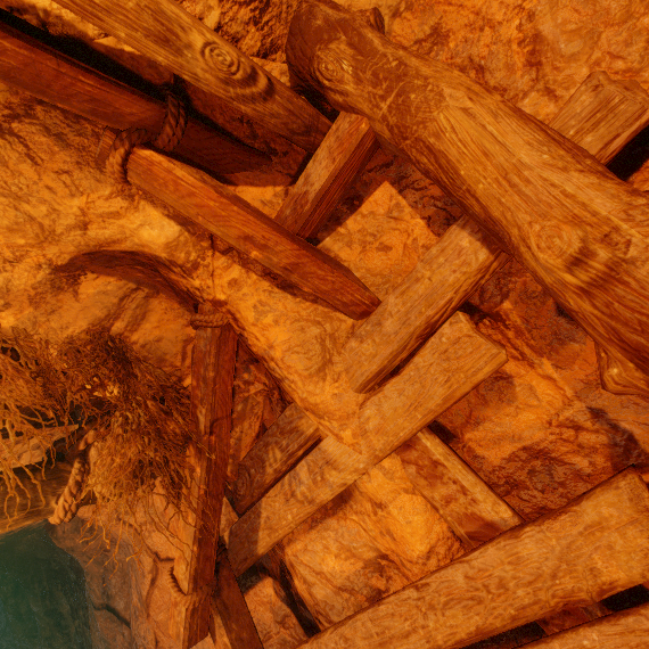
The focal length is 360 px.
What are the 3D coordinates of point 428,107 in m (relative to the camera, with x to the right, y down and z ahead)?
(0.36, -0.74, 1.25)

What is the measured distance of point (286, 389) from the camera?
1924 millimetres

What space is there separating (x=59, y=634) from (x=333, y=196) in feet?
23.3

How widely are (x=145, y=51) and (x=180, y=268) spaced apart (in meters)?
0.88

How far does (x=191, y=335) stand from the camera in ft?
7.46

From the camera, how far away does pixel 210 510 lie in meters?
1.99

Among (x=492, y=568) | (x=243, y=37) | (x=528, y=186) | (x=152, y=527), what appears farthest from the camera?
(x=152, y=527)

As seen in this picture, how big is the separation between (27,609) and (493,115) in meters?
8.52

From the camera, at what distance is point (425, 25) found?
166 cm

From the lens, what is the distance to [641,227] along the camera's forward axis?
2.95 ft

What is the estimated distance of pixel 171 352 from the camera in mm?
2246

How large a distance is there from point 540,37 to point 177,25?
50.0 inches

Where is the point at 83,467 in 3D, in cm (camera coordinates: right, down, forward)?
(-150, 89, 225)

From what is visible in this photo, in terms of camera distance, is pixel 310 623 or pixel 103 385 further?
pixel 310 623

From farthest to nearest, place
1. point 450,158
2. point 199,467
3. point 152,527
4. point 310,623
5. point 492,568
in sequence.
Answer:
point 152,527 → point 310,623 → point 199,467 → point 492,568 → point 450,158

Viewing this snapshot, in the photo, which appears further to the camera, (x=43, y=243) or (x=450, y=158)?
(x=43, y=243)

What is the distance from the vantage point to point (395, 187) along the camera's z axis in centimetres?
183

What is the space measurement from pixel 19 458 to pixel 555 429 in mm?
3812

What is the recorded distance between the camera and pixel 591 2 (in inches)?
48.3

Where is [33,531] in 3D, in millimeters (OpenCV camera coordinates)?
(-3234, 2296, 4012)

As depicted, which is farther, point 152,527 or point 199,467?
point 152,527

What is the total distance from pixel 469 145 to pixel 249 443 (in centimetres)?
195

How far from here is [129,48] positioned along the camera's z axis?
4.78ft
